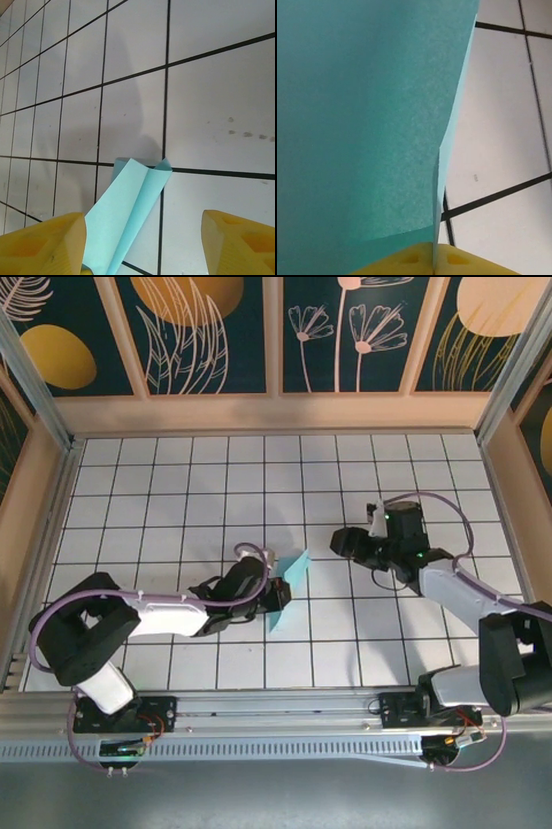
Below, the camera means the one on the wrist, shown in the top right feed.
How should I move, left or right, to get my gripper in line with the sheet at pixel (363, 128)?
Answer:
left
Determine the axial distance between the fingertips and the sheet at pixel (363, 128). (Unit: millimeters) Digits only.
Answer:
52
